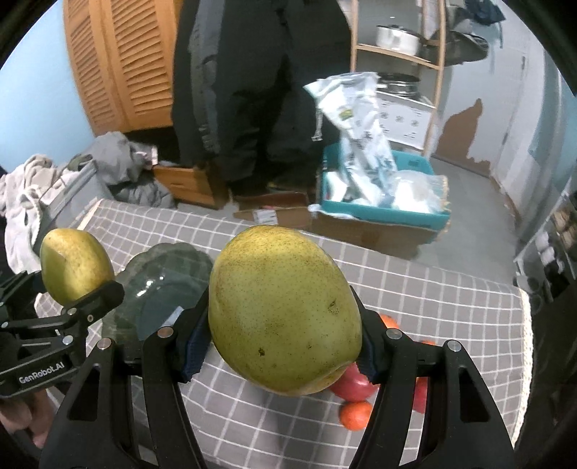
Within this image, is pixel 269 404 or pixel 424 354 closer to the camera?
pixel 424 354

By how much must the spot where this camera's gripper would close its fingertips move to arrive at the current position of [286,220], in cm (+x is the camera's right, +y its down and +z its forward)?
(2.3, -7.9, 63.7)

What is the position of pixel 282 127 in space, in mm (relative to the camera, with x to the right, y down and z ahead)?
(8, -305, 590)

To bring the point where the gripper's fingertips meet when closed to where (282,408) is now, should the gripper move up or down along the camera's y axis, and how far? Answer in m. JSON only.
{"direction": "down", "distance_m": 0.195}

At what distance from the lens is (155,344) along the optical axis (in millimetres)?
65

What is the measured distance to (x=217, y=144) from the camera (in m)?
0.580

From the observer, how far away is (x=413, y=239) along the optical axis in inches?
20.70

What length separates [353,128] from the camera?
45.1 cm

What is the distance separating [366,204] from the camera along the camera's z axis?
0.524 metres

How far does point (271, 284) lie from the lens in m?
0.078

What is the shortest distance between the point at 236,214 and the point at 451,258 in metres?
0.943

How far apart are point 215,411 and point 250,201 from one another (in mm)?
729

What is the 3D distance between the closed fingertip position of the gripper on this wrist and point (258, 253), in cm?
5.2

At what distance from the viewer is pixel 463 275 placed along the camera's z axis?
0.308 m

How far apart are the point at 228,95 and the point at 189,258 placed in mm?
375

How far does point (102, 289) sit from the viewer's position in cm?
11.0

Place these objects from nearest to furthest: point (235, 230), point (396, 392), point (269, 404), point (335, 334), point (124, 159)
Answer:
point (396, 392) → point (335, 334) → point (269, 404) → point (235, 230) → point (124, 159)

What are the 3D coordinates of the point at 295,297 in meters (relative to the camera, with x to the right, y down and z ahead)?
(0.005, 0.022, 0.075)

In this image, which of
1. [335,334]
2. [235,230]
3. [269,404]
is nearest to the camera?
[335,334]

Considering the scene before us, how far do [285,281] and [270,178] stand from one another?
2.891 ft

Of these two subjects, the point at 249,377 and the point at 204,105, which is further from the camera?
the point at 204,105

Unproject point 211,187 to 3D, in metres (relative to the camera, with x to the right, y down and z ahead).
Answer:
(-0.281, -0.188, 0.880)

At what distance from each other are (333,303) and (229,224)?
14.50 inches

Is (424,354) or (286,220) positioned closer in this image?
(424,354)

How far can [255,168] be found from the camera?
699 mm

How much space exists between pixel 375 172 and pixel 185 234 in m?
0.467

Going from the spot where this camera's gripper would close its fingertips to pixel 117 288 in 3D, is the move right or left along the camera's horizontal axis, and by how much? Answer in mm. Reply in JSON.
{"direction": "left", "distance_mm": 116}
